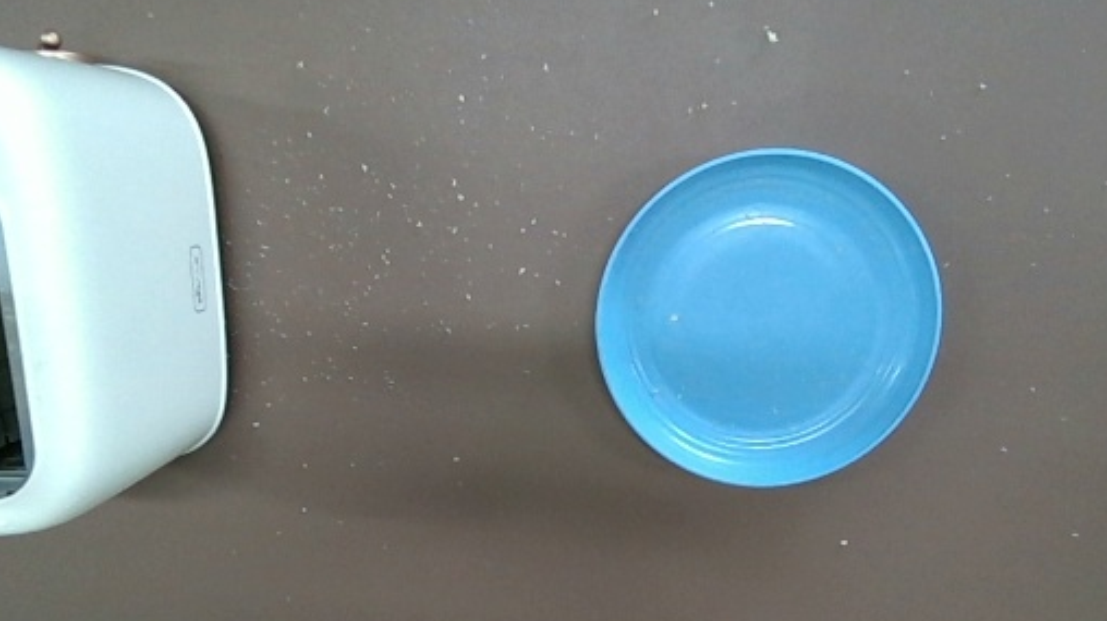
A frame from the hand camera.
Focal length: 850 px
- Dragging the blue plate at <770, 312> to the left in the image: away from the centre or toward the centre?
- toward the centre
- To push the blue plate at <770, 312> off the farther of the photo's left and right edges, which side of it do I poke, right or left?
- right
- To keep a napkin apart from the toaster, which side of the photo, right or left, should it be placed on?
- right
- If the toaster were pushed directly away from the centre of the photo, which way would it move in the image, left or right?
- left
